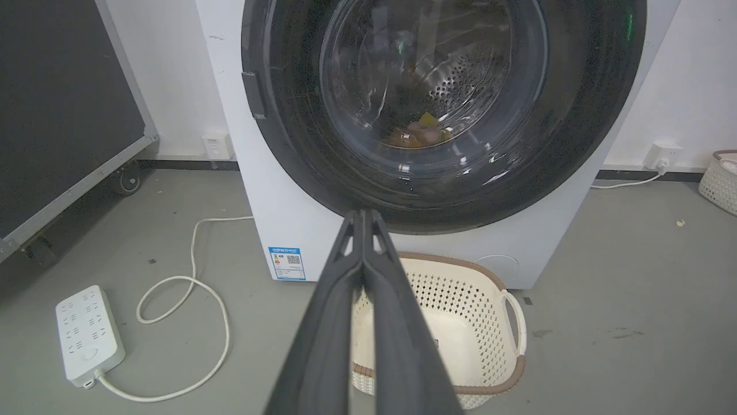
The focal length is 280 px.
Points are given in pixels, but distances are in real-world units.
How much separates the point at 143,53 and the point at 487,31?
108.7 cm

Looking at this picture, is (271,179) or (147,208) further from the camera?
(147,208)

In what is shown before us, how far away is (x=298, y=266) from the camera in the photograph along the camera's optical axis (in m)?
0.638

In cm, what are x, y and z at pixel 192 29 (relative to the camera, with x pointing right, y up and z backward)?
(-55.0, 54.2, -85.5)

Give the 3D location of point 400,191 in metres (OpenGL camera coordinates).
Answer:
(0.055, 0.017, -0.469)

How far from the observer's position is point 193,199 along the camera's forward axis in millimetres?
1001

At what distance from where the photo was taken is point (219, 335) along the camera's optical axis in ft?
1.965

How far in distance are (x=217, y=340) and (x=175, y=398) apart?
0.117 metres

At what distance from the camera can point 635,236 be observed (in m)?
0.825

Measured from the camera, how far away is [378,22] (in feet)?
1.241

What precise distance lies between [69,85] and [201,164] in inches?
18.82

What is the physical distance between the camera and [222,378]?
1.737ft

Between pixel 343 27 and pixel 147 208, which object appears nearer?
pixel 343 27

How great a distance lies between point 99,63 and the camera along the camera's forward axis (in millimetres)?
817

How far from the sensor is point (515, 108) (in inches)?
16.71

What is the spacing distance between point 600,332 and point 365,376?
1.816 feet

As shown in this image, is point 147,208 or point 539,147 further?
point 147,208
